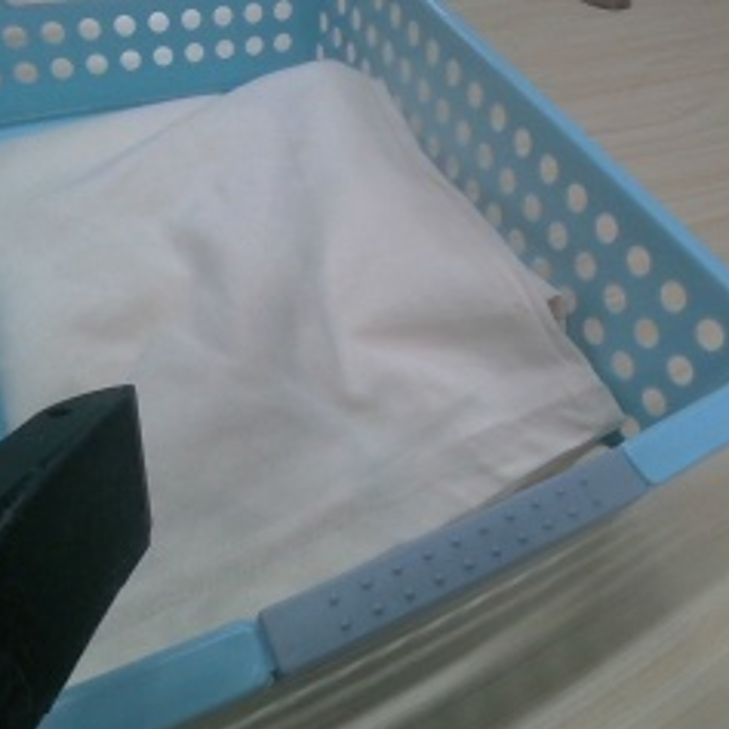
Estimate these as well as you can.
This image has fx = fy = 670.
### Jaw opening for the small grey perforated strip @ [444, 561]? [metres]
0.010 metres

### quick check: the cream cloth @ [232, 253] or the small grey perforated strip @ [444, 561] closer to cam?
the small grey perforated strip

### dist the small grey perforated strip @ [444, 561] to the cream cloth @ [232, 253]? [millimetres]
134 millimetres

